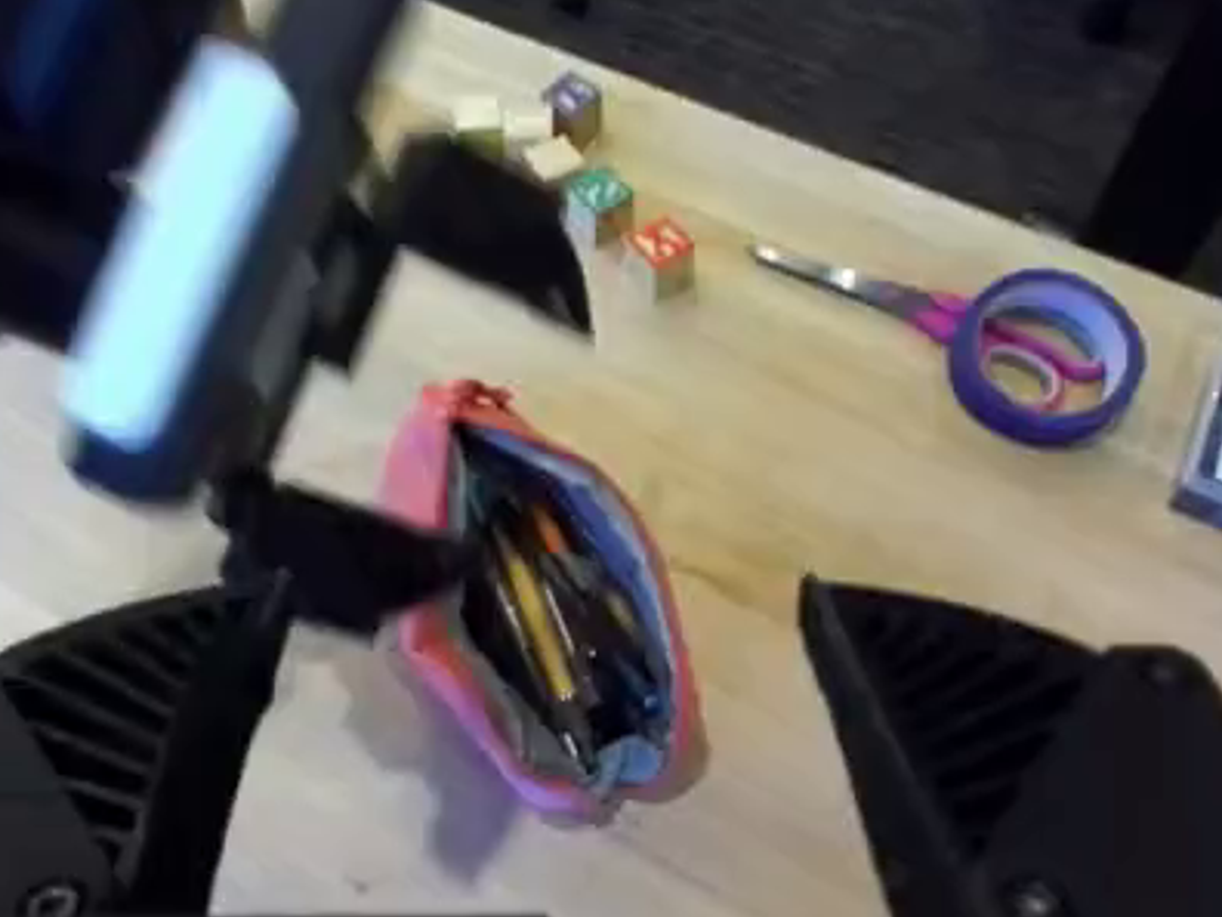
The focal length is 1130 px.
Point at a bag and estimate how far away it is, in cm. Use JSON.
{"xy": [476, 458], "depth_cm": 53.4}
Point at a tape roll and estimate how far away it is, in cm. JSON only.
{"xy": [1053, 297], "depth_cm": 62.6}
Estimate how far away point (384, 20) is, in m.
0.222
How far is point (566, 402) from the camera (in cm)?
63.9
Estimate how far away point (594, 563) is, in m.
0.543
